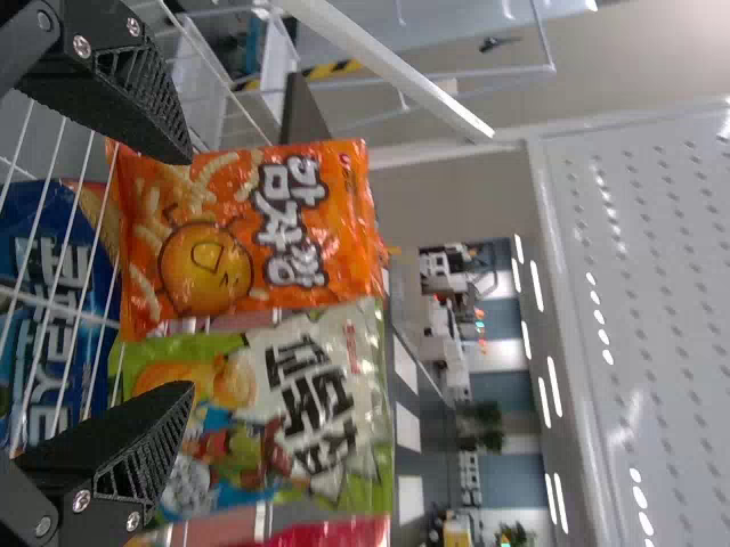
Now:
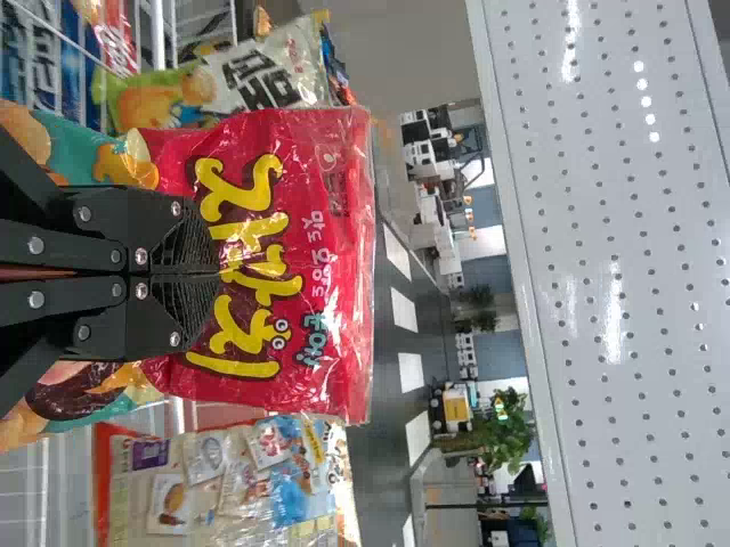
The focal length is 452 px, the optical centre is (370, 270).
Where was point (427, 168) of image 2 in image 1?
[441, 280]
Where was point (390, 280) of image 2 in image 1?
[396, 396]
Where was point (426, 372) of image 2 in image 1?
[426, 497]
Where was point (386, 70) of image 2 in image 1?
[413, 206]
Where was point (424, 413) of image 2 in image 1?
[422, 544]
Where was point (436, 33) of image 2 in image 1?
[465, 179]
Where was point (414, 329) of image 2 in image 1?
[417, 449]
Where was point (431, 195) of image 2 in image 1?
[443, 307]
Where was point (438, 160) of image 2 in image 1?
[452, 272]
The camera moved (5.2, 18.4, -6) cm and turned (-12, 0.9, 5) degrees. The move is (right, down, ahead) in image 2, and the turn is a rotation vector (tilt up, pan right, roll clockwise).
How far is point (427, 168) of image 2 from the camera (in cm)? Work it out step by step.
In image 1: (441, 280)
Lens distortion: small
With the camera's turn undone = (441, 280) rotated by (12, -0.9, -5) degrees = (431, 178)
Shift in y = 178 - 168 = 10 px
Pixels from centre = 178 - 270 = -92 px
Depth = (focal length × move down - pixels from centre × move ahead) / shift = (452 × 18.4 - (-92) × (-6)) / 10 = (8316.8 - 552) / 10 = 7764.8 / 10 = 776.5 cm
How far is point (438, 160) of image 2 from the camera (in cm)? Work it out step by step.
In image 1: (452, 272)
Lens distortion: small
With the camera's turn undone = (452, 272) rotated by (12, -0.9, -5) degrees = (442, 169)
Shift in y = 169 - 160 = 9 px, too small to triangulate
Depth by eye ≈ 772.5 cm
